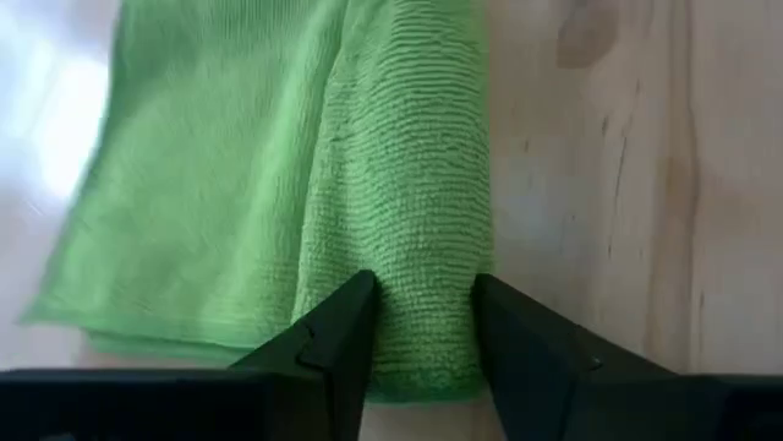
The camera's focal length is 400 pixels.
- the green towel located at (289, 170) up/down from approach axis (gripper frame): Up by 3 centimetres.
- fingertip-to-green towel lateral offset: Left by 4 centimetres.
